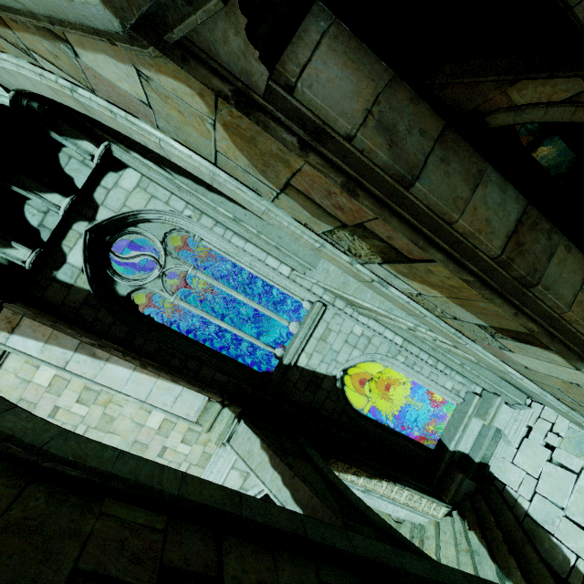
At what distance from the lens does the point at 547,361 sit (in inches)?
127

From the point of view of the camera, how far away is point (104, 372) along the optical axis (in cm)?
612

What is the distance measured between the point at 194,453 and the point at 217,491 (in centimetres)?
410

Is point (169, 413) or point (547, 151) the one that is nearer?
point (169, 413)

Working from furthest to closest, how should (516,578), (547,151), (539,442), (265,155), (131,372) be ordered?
(547,151)
(539,442)
(516,578)
(131,372)
(265,155)

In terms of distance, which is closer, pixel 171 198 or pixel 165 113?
pixel 165 113

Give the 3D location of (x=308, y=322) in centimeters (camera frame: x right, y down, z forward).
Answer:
(44, 79, 757)

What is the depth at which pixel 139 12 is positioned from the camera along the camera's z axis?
4.42 feet

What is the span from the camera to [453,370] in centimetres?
905

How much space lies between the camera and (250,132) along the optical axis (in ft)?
6.72

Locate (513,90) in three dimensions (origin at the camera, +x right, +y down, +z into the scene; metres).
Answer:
(4.97, -4.52, 6.56)

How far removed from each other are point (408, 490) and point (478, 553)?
7.48ft

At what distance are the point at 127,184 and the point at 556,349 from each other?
748 cm

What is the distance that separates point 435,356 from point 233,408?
231 inches

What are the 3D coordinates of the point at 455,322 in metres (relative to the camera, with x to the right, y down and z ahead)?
(2.10, 0.39, 3.75)

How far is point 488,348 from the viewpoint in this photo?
160 inches

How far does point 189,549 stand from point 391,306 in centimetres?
481

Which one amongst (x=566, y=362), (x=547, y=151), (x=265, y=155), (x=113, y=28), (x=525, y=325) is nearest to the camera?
(x=113, y=28)

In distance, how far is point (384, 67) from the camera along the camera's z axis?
5.56 ft

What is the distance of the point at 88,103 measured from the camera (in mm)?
3164

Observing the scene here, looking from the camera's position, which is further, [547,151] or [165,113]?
[547,151]

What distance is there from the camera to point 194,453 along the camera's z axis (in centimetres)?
728

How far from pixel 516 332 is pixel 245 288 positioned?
1339cm
